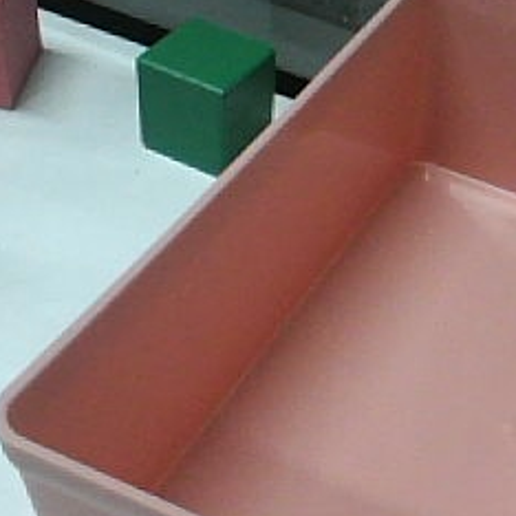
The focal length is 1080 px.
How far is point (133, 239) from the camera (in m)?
0.498
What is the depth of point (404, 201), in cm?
53.2
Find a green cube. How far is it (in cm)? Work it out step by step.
Position in the image: (206, 78)
Endpoints: (178, 159), (225, 28)
Size in pixels = √((225 - 178)² + (159 - 28)²) = 139 px
True size ≈ 6.6 cm
Depth = focal length · true size / size in pixels = 1080 · 6.6 / 139 = 51.3 cm
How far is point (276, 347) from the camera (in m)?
0.455
